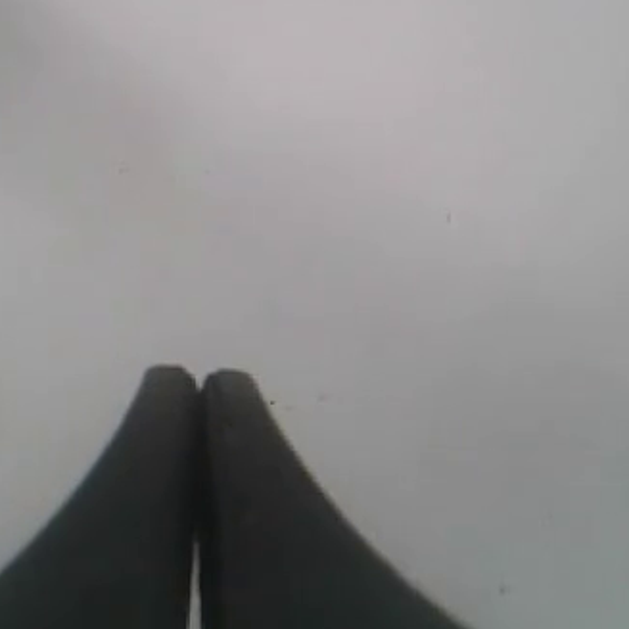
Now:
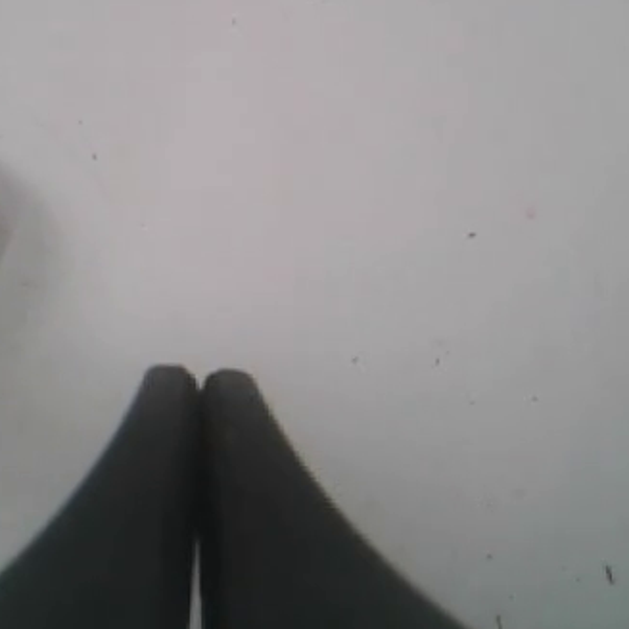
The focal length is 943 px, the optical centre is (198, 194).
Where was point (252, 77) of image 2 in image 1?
[126, 217]
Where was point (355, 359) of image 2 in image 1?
hidden
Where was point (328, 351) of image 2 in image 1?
hidden
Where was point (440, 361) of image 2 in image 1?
hidden
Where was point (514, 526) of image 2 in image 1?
out of view
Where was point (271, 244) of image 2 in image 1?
[106, 371]
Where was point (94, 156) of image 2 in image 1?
out of view
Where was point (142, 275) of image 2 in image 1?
out of view
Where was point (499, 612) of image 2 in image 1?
out of view
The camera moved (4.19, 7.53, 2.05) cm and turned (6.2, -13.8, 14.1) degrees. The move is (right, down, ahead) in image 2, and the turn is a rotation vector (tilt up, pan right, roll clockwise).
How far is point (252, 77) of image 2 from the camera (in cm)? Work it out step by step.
Same point in image 1: (126, 217)
Lens distortion: small
Corrected for the turn = (126, 217) rotated by (-6.2, 13.8, -14.1) degrees = (374, 309)
Parallax in y = 309 − 77 = 232 px
Pixels from centre = 309 − 194 = 115 px
Depth = (focal length × move down − pixels from centre × move ahead) ÷ parallax = (943 × 7.53 − 115 × 2.05) ÷ 232 = (7100.79 − 235.75) ÷ 232 = 6865.04 ÷ 232 = 29.6 cm
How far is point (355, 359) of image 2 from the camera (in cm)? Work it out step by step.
Same point in image 1: hidden, so can't triangulate
Depth by eye ≈ 28.3 cm
